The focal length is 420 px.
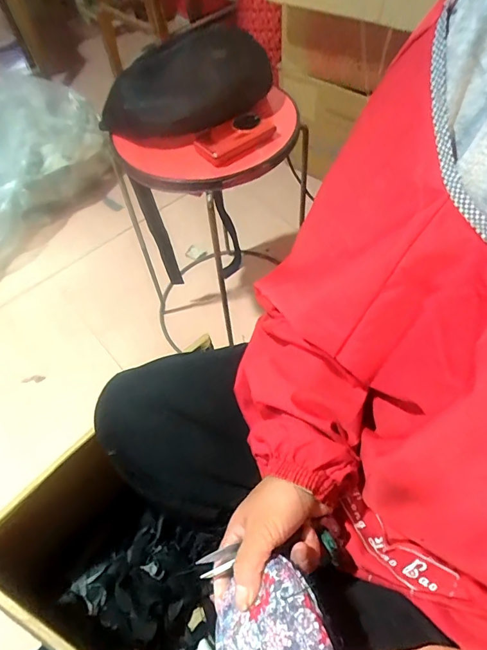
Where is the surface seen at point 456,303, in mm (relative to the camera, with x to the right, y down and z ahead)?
(141, -14, 274)

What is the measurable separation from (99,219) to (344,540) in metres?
1.133

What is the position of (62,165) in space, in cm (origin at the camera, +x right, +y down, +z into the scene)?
(-52.8, -46.6, 121.1)

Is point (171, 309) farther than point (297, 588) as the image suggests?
Yes

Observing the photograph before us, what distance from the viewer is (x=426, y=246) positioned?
0.862ft

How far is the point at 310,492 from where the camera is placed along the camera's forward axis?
1.109 feet

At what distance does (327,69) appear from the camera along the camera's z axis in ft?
3.506

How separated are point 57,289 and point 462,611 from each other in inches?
45.82

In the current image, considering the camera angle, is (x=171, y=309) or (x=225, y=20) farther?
(x=225, y=20)

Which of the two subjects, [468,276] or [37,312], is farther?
[37,312]

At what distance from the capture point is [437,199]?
253mm

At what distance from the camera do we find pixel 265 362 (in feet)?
1.379

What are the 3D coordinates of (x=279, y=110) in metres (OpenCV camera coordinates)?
(0.055, -0.328, 0.636)

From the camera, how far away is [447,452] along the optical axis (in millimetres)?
275

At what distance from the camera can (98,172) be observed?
131.8 cm

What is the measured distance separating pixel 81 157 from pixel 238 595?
129.4 cm

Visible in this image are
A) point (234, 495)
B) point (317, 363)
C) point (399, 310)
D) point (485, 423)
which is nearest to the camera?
point (485, 423)

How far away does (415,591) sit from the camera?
34.6 cm

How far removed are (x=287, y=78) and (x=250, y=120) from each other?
21.06 inches

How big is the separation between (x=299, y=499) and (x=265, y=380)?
0.363ft

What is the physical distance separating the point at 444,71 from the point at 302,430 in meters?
0.275

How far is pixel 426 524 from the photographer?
0.998 feet

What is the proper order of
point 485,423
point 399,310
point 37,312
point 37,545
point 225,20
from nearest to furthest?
point 485,423 < point 399,310 < point 37,545 < point 37,312 < point 225,20
